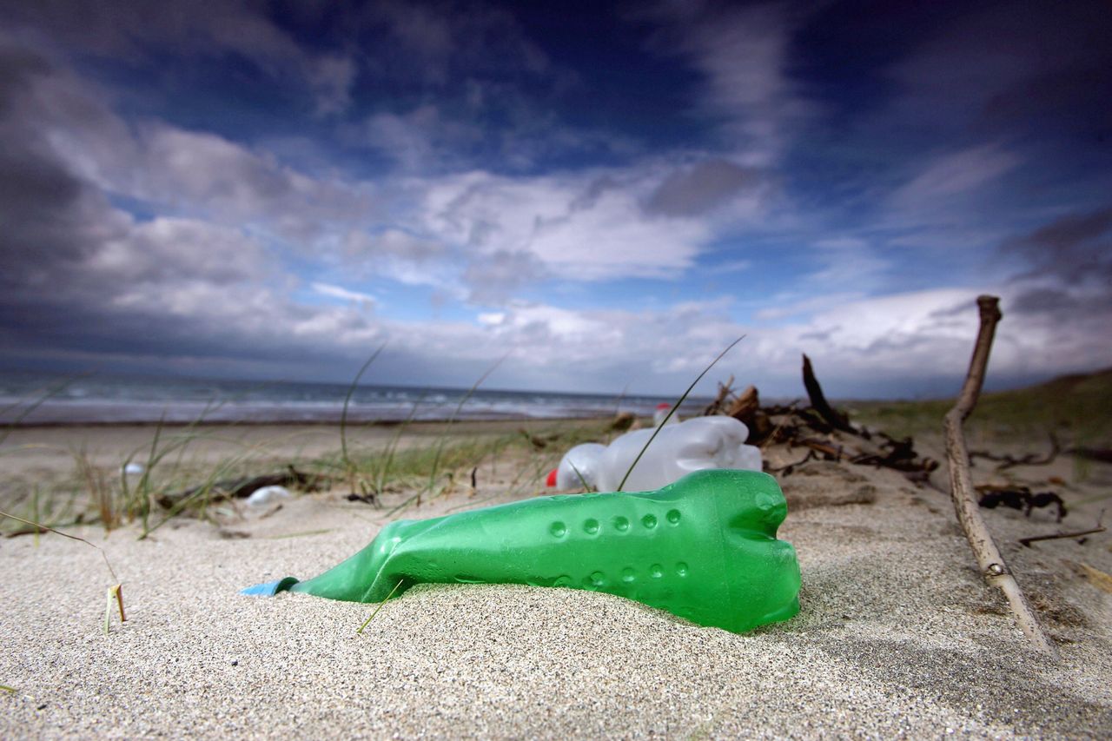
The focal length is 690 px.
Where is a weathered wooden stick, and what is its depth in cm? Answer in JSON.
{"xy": [966, 486], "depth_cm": 51.1}
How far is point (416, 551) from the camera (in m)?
0.433
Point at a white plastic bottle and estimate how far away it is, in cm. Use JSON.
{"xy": [660, 456], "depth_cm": 66.3}
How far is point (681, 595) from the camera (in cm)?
41.3
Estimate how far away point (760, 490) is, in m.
0.425
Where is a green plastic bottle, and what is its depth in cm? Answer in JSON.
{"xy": [599, 550], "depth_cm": 41.9}
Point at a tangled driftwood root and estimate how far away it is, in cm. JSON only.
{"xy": [820, 431], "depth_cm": 85.1}
